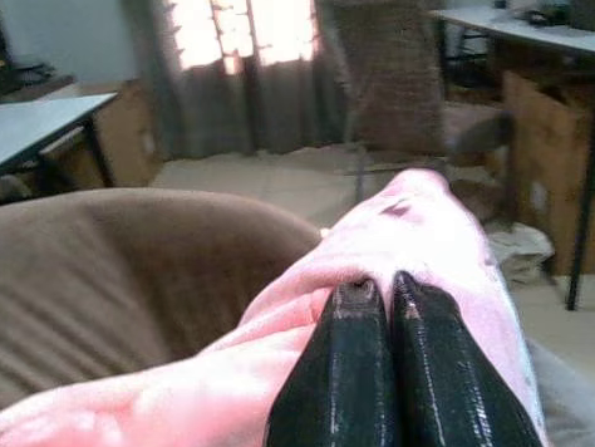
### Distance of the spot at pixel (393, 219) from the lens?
I'd say 16 centimeters.

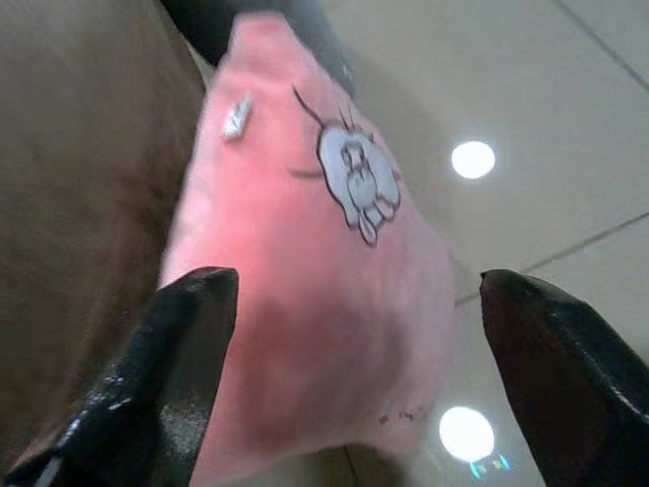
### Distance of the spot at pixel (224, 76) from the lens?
I'd say 22 centimeters.

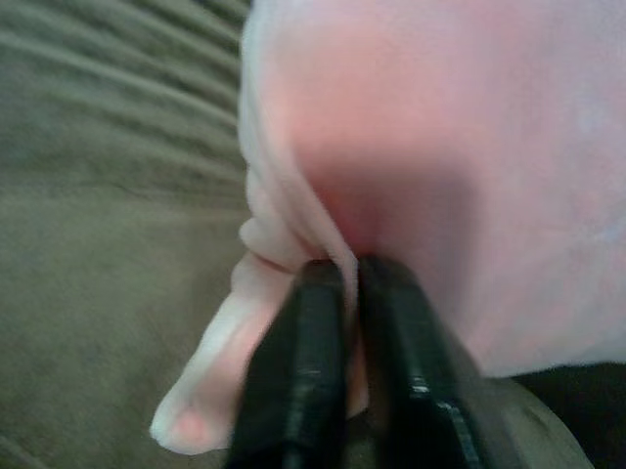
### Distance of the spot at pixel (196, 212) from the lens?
I'd say 25 centimeters.

